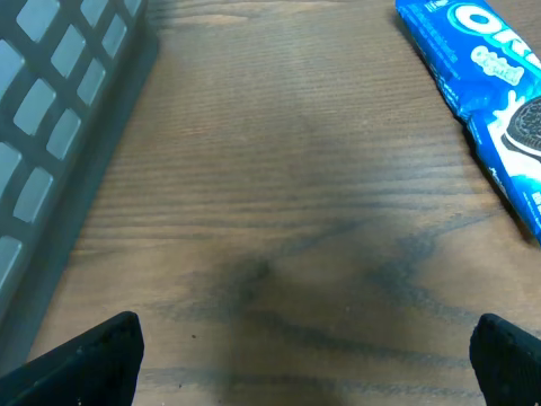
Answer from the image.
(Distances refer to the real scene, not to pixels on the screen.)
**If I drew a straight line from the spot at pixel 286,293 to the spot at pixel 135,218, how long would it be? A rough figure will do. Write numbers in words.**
Eleven centimetres.

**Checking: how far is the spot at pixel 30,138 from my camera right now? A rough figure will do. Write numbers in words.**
Eighteen centimetres.

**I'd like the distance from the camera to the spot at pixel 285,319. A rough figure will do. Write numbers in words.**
Nineteen centimetres.

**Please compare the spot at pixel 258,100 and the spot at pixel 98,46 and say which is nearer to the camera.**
The spot at pixel 98,46.

